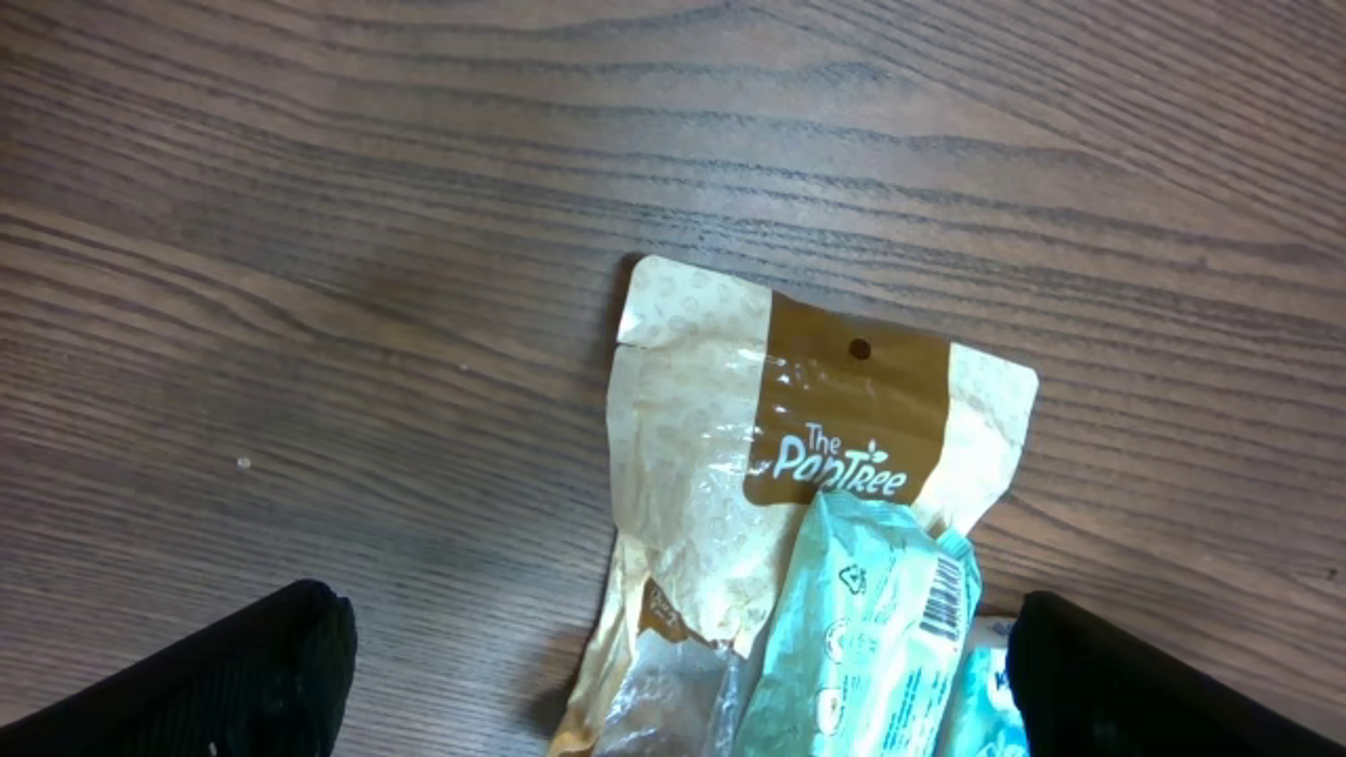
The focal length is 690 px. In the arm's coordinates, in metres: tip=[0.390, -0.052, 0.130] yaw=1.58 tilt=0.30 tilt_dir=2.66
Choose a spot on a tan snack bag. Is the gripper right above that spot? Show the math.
Tan snack bag: pixel (783, 400)
Going straight down, the gripper lands at: (618, 427)
Gap right in the image ≈ 0.048 m
Gap up in the image ≈ 0.008 m
Image right, in the arm's axes = (cos(yaw), sin(yaw)) = (cos(1.58), sin(1.58)) = (-0.009, 1.000)
Image up, in the arm's axes = (-sin(yaw), cos(yaw)) = (-1.000, -0.009)
Move = gap right × image right + gap up × image up = 0.048 × (-0.009, 1.000) + 0.008 × (-1.000, -0.009) = (-0.008, 0.048) m
Goal = tip + move = (0.390, -0.052) + (-0.008, 0.048) = (0.382, -0.004) m
Length of the move = √((-0.008)² + 0.048²) = 0.049 m
Lined up (within 0.02 m)? 0.049 ≥ 0.02, so no
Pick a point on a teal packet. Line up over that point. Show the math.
Teal packet: pixel (880, 596)
Going straight down, the gripper lands at: (618, 427)
Gap right in the image ≈ 0.076 m
Gap up in the image ≈ -0.050 m
Image right, in the arm's axes = (cos(yaw), sin(yaw)) = (cos(1.58), sin(1.58)) = (-0.009, 1.000)
Image up, in the arm's axes = (-sin(yaw), cos(yaw)) = (-1.000, -0.009)
Move = gap right × image right + gap up × image up = 0.076 × (-0.009, 1.000) + (-0.050) × (-1.000, -0.009) = (0.049, 0.076) m
Goal = tip + move = (0.390, -0.052) + (0.049, 0.076) = (0.439, 0.024) m
Length of the move = √(0.049² + 0.076²) = 0.090 m
Lined up before moving (within 0.02 m)? 0.090 ≥ 0.02, so no
